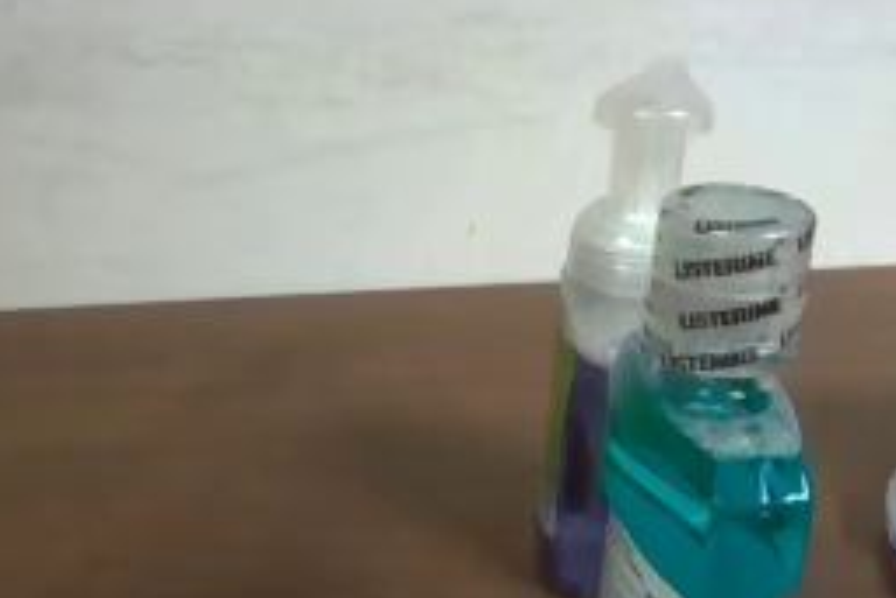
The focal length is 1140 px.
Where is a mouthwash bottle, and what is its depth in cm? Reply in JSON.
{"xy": [708, 480], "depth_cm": 24.1}
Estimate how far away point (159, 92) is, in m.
0.58
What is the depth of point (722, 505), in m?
0.24
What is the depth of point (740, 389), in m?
0.24
